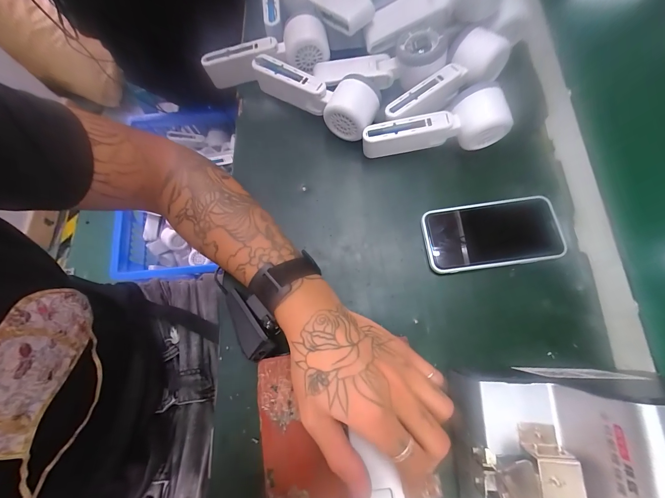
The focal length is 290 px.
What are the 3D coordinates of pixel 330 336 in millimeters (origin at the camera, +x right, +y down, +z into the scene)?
(-2, 70, 231)

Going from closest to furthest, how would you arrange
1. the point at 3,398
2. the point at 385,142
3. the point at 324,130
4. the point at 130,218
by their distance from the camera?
1. the point at 3,398
2. the point at 385,142
3. the point at 324,130
4. the point at 130,218

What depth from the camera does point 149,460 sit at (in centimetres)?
35.3

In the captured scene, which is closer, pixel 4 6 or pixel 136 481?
pixel 136 481

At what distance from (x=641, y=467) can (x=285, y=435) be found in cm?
23.4

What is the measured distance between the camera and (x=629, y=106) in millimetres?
375

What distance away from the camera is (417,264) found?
0.33m

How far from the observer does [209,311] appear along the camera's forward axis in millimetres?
452

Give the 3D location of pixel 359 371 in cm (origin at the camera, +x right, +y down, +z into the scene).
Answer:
(2.0, 9.0, 21.3)

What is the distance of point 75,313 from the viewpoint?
25.8 centimetres

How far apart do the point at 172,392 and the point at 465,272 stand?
0.41 metres

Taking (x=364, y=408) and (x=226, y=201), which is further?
(x=226, y=201)

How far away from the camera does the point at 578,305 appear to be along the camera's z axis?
0.30 m

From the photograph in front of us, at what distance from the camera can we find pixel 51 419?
0.791 ft

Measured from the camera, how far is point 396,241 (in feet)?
1.11

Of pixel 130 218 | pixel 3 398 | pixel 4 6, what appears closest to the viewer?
pixel 3 398

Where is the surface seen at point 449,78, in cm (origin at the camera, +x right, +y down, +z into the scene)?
(13.7, -20.0, 33.7)

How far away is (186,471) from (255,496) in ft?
0.56

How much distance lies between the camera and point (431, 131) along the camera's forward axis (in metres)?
0.33

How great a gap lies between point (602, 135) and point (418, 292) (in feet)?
1.14

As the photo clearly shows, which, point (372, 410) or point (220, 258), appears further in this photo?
point (220, 258)

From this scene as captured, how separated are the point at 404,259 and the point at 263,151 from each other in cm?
23.3

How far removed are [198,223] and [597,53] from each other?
1.753 ft
